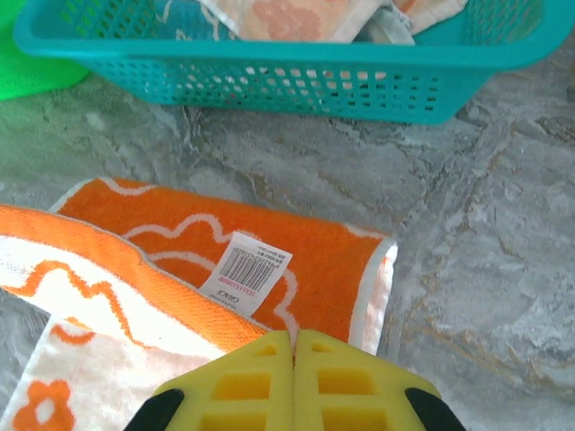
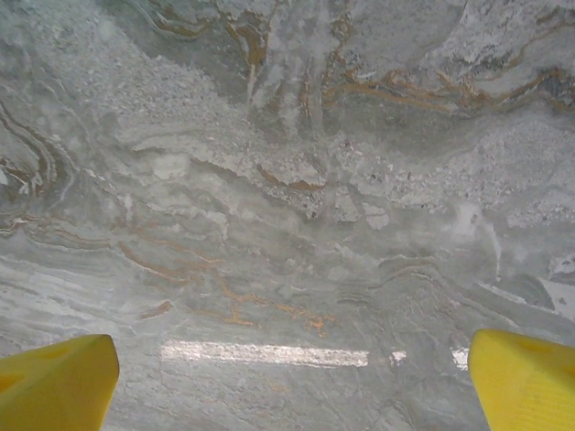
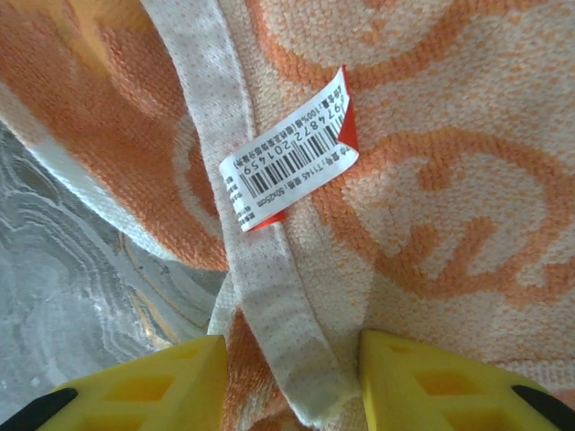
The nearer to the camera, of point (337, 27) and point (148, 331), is point (337, 27).
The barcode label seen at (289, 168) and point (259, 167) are 0.6 cm apart.
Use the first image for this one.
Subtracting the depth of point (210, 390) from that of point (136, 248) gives 9.0 cm.
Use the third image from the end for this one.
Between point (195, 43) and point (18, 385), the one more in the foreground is point (195, 43).
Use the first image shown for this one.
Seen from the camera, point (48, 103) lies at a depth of 38.2 cm.
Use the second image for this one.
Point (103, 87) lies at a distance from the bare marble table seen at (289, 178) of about 13.0 cm.
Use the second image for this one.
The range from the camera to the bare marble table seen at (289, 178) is 20.3 cm.
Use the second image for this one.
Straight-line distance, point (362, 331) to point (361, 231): 5.7 cm.
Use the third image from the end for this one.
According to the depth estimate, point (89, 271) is 16.1 cm from the camera.
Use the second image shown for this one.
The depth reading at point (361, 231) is 19.8 cm.
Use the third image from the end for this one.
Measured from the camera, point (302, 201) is 27.6 cm away.
